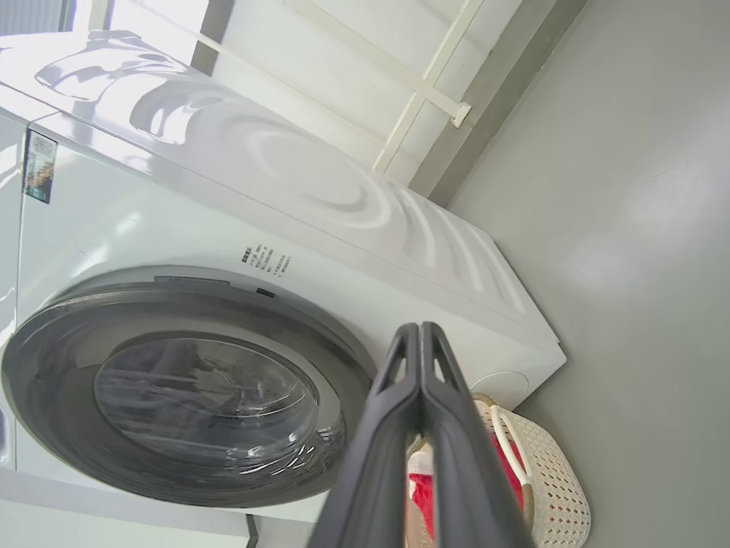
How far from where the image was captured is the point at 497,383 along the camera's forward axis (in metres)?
0.558

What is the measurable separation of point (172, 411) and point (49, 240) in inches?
11.27

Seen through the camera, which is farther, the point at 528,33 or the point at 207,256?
the point at 528,33

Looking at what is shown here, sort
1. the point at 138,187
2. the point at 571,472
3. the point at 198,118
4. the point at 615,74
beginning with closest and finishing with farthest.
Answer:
the point at 138,187 → the point at 571,472 → the point at 198,118 → the point at 615,74

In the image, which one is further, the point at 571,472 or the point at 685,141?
the point at 685,141

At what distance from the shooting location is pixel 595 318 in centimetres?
59.6

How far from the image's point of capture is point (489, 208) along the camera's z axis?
1.116 m

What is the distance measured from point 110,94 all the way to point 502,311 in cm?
59.9

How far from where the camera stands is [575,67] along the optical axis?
3.200 feet

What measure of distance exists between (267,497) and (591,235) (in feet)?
2.475

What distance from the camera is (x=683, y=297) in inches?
18.40

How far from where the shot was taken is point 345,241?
0.490 meters

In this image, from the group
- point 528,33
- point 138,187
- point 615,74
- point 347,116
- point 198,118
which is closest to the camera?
point 138,187

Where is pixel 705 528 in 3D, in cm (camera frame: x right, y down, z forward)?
(36.9, 27.7, 33.5)

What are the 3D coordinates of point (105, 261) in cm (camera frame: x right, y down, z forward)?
(-27.4, -1.2, 42.3)

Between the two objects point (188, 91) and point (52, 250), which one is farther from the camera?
point (188, 91)

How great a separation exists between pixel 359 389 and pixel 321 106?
1.096 meters

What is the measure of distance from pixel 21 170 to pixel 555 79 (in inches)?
46.62

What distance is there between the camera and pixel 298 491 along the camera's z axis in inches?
23.72

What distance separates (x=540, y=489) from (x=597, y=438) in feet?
0.597

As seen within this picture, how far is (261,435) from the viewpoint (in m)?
0.608

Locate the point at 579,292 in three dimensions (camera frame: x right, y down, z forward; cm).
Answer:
(39.5, 3.3, 65.0)

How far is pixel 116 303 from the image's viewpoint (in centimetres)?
40.6
